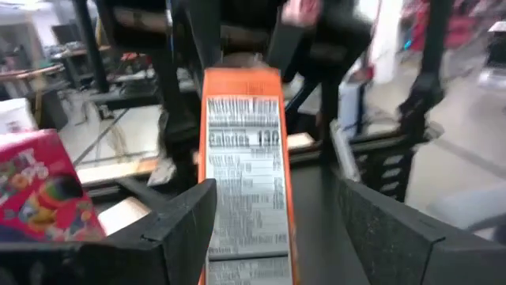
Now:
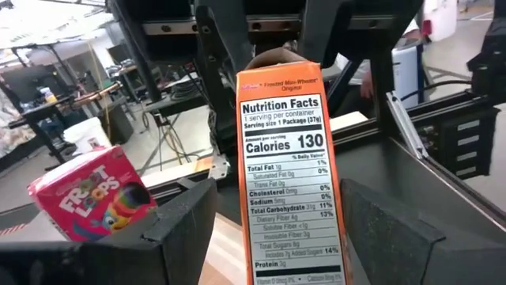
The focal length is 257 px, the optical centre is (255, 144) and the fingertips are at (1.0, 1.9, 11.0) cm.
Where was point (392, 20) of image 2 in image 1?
[344, 54]
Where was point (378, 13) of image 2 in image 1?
[334, 46]
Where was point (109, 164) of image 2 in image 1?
[40, 148]
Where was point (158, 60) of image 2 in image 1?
[123, 47]
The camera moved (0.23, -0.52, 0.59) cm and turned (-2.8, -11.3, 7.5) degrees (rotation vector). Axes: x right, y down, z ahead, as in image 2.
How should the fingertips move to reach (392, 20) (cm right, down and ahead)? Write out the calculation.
Same point in image 1: (344, 54)
Lens distortion: small
Corrected for the turn = (344, 54) rotated by (2.8, 11.3, -7.5) degrees = (393, 15)
Shift in y = 15 − 20 = -5 px, too small to triangulate
Depth by eye ≈ 17.3 cm
Right of the camera ≈ 9.4 cm
Down from the camera ≈ -8.4 cm
From the fingertips = (right, down, depth) − fingertips = (9.4, -8.4, 17.3) − (1.0, 1.9, 11.0) = (8.4, -10.3, 6.3) cm
If I closed now, would that point be between the fingertips? no
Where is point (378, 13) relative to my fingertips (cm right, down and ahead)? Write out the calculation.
Same point in image 1: (334, 46)
Lens distortion: small
Corrected for the turn = (334, 46) rotated by (2.8, 11.3, -7.5) degrees = (380, 8)
Shift in y = 8 − 13 = -5 px, too small to triangulate
Depth by eye ≈ 17.0 cm
Right of the camera = (x − centre x) × depth ÷ focal length = (378 − 255) × 17.0 ÷ 257 = 8.1 cm
Down from the camera = (y − centre y) × depth ÷ focal length = (13 − 144) × 17.0 ÷ 257 = -8.7 cm
From the fingertips = (right, down, depth) − fingertips = (8.1, -8.7, 17.0) − (1.0, 1.9, 11.0) = (7.1, -10.6, 6.0) cm
If I closed now, would that point be between the fingertips? no
